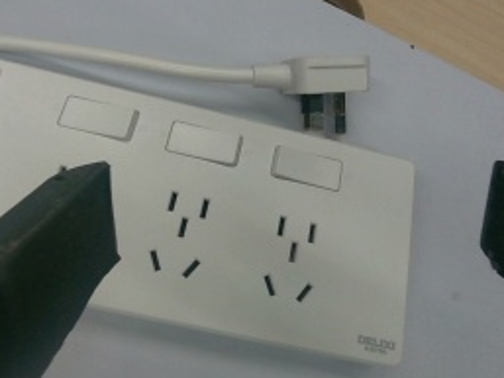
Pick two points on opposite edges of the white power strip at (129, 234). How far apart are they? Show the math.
Actual span ≈ 8.4 cm
Edges: (114, 309), (157, 98)
Apparent span = √((157 − 114)² + (309 − 98)²) = 215 px
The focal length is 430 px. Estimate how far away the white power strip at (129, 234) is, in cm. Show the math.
Distance = focal length × actual span / apparent span = 430 × 8.4 / 215 = 16.8 cm
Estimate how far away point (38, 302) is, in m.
0.07
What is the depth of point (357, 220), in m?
0.17
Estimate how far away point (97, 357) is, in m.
0.17
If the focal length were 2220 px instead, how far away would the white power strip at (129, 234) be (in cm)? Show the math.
Distance = focal length × actual span / apparent span = 2220 × 8.4 / 215 = 86.7 cm
